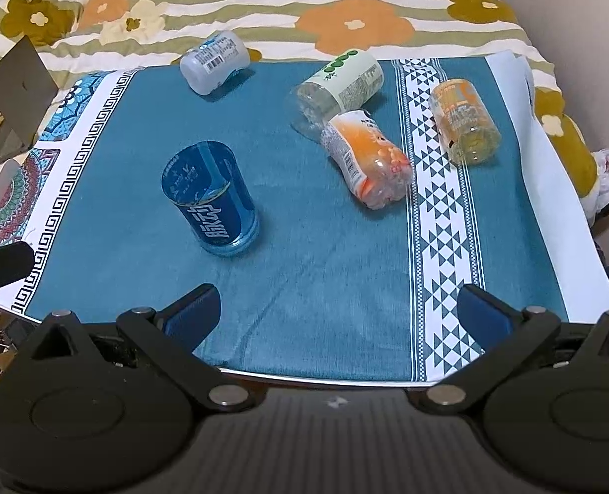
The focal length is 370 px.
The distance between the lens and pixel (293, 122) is forty-one centimetres.
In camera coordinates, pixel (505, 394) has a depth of five centimetres.
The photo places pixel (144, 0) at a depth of ninety-six centimetres.
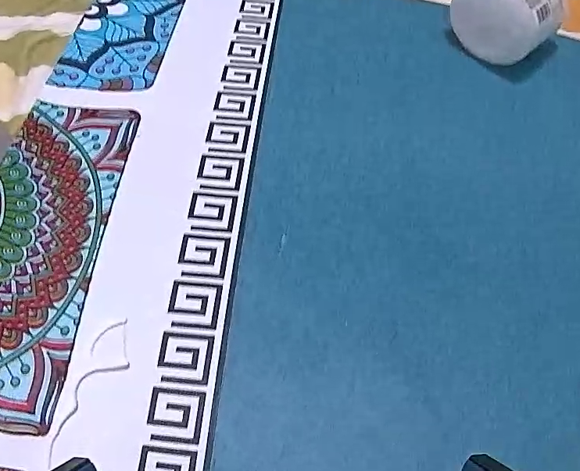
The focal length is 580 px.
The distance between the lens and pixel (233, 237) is twenty-seven centimetres.
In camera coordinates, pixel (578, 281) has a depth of twenty-seven centimetres.
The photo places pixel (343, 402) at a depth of twenty-three centimetres.
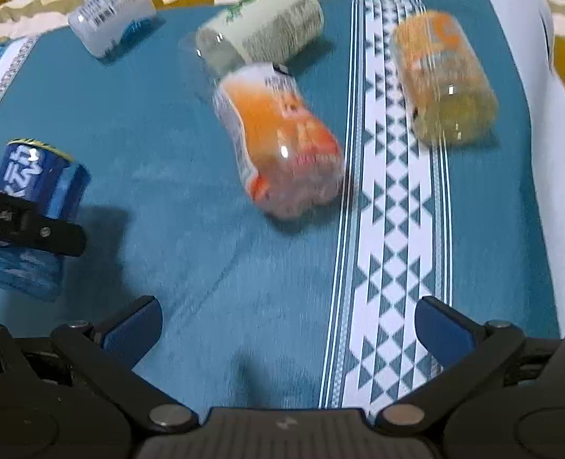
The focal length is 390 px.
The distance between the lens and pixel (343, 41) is thirty-one centimetres.
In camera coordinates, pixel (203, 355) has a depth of twenty-two centimetres.
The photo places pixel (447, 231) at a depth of twenty-three centimetres.
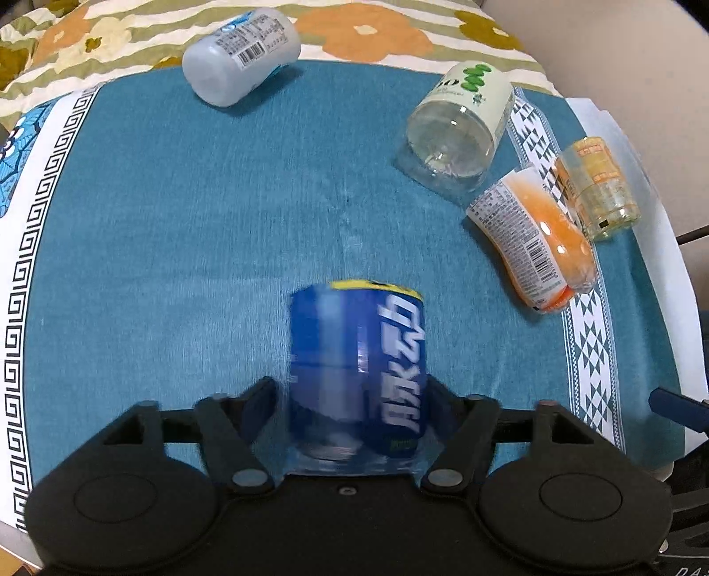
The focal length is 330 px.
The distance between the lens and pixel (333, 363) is eleven centimetres.
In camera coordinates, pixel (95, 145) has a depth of eighteen centimetres.
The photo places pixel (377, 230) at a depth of twenty centimetres.
